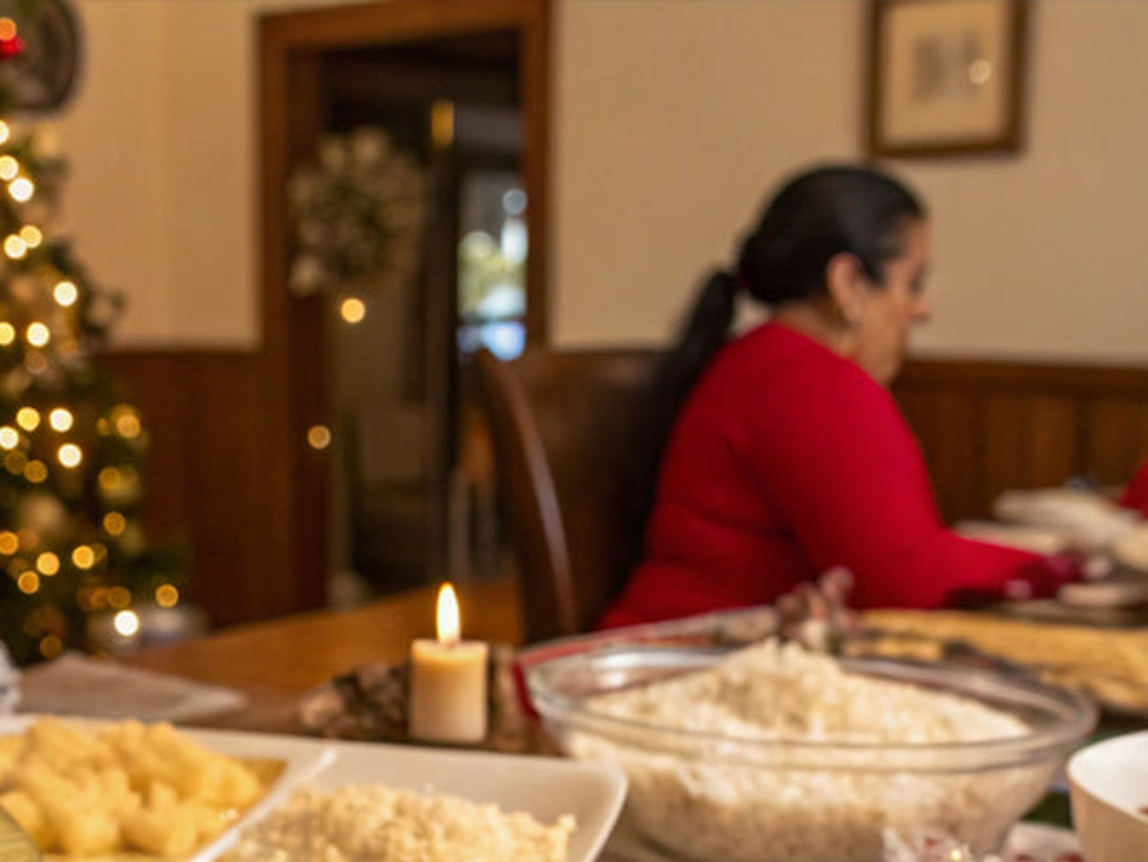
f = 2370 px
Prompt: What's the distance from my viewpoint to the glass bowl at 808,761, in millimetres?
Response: 892 mm

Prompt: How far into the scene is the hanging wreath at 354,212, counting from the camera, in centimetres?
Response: 462.0 cm

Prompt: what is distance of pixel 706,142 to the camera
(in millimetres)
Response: 3882 mm

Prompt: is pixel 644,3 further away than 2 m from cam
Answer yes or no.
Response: yes

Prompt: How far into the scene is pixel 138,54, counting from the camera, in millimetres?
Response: 4761 mm

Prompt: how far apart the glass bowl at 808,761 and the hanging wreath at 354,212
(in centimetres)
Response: 387.8 cm

